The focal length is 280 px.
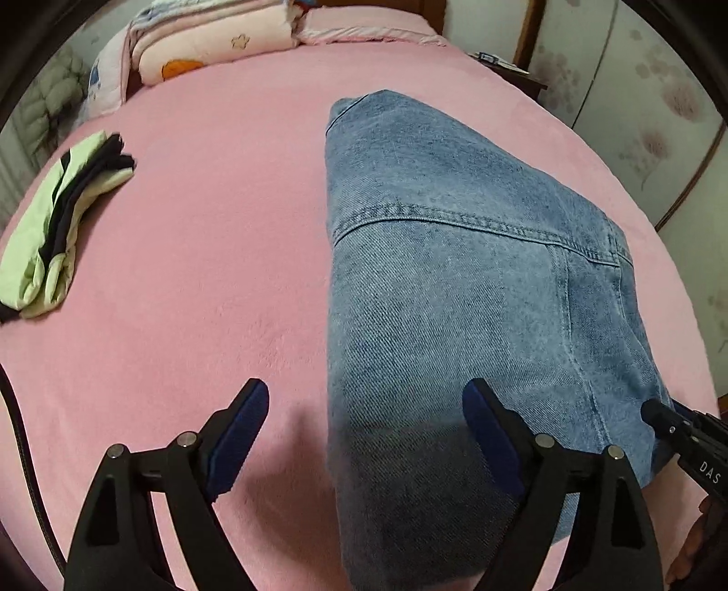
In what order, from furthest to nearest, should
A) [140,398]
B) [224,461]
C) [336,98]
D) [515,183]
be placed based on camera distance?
[336,98], [515,183], [140,398], [224,461]

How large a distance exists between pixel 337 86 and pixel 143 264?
41.5 cm

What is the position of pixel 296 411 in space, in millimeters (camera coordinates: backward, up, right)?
(-138, -56, -33)

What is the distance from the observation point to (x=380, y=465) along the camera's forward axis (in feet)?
0.318

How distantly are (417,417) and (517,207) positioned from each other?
0.144m

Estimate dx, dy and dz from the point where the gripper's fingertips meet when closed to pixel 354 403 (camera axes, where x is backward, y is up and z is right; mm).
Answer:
(22, -5, -2)

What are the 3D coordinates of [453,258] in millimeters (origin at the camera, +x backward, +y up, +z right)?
(-132, 23, 46)

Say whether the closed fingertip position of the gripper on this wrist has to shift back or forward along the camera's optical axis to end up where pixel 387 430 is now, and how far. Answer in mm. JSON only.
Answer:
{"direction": "back", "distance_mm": 28}

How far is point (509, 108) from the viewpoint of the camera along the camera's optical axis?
0.369 m

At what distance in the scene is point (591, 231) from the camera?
0.167m

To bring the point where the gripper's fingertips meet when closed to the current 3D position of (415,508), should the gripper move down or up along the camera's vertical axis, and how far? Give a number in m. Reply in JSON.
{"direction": "down", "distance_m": 0.046}

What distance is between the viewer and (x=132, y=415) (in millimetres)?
122

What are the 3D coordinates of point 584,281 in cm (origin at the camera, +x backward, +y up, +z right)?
(-15.2, 1.8, 16.0)

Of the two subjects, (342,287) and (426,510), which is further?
(342,287)

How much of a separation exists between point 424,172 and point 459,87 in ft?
1.536

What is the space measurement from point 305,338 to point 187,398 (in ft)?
0.263

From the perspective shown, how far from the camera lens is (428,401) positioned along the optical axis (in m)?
0.109

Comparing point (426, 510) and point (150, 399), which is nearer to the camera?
point (426, 510)

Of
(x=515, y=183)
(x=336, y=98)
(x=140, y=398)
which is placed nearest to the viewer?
(x=140, y=398)

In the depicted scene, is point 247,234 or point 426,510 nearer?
point 426,510

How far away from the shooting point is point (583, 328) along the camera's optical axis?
14.6cm

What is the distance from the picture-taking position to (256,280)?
6.66 inches

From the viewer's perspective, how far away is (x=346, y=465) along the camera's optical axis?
0.101 meters

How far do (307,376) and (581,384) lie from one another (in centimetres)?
16.8

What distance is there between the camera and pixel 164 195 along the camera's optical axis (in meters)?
0.220

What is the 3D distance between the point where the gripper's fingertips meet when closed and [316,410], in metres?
0.031

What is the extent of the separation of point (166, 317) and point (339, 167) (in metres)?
0.150
